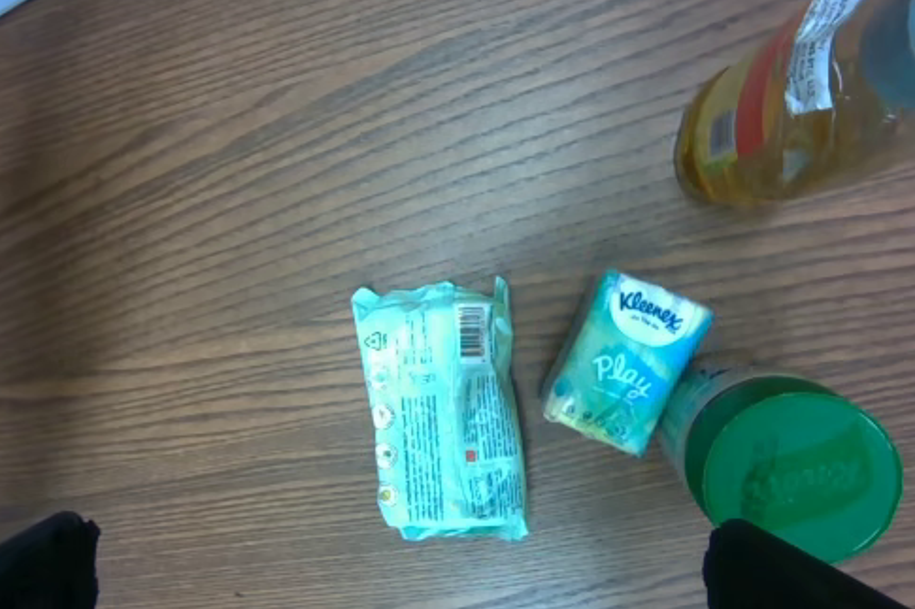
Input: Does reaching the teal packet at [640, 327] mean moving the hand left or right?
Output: Right
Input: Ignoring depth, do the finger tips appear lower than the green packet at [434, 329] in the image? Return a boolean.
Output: True
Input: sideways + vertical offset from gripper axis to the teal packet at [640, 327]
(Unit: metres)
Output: Right by 0.098 metres, down by 0.042 metres
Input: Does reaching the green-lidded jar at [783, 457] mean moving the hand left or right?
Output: Right
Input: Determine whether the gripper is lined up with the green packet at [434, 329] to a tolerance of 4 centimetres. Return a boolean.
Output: False
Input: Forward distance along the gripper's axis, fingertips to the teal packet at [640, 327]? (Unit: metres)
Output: 0.172 metres
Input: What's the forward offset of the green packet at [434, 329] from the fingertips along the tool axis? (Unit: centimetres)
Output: 19.3 centimetres
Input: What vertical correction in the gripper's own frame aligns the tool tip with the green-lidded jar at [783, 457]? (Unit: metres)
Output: Down by 0.060 metres
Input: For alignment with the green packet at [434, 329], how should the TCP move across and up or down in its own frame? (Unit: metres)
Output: Right by 0.008 metres, down by 0.053 metres
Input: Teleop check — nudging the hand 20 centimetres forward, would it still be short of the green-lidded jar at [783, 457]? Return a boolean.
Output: False
